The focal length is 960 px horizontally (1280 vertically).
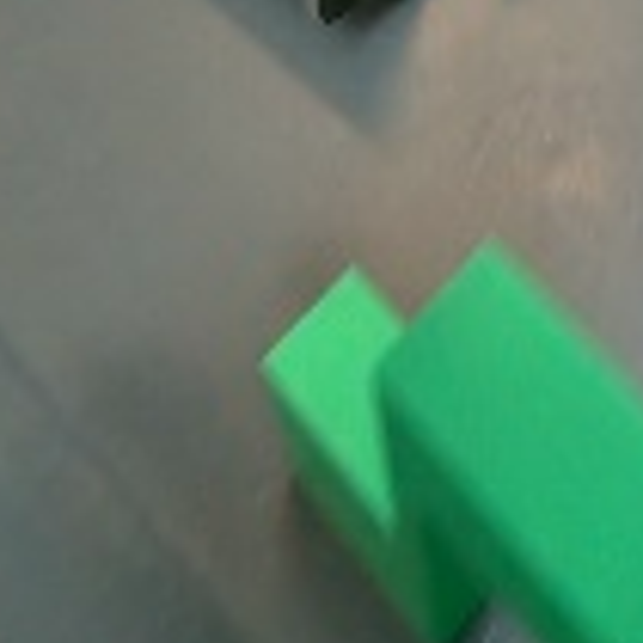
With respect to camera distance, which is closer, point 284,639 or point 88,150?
point 284,639

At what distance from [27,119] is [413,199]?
14.0 cm

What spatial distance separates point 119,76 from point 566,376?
23.6 centimetres

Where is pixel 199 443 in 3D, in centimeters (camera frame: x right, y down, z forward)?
(-3.5, 2.7, 29.0)

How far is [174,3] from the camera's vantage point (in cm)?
37.2

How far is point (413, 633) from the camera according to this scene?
255mm

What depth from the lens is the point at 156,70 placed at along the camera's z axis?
0.358m

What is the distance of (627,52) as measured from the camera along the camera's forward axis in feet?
1.079

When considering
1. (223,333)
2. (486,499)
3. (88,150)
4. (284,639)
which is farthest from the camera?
(88,150)

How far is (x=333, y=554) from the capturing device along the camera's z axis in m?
0.268

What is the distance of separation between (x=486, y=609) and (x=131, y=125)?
0.181 m

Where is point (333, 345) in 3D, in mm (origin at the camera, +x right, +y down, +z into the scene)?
(4, 5, 242)

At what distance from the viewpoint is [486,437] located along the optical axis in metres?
0.163

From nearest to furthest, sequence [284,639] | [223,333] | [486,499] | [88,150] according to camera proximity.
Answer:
[486,499], [284,639], [223,333], [88,150]

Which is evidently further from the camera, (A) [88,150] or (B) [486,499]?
(A) [88,150]

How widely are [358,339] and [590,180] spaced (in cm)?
11.0

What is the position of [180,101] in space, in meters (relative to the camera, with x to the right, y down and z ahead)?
(-0.048, -0.058, 0.350)

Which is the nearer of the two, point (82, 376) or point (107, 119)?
point (82, 376)

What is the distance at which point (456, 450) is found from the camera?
0.535 feet

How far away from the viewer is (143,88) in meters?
0.355

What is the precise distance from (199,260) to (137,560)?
8.6 cm

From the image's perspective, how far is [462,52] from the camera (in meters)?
0.340

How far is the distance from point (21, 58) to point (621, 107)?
21.7 cm
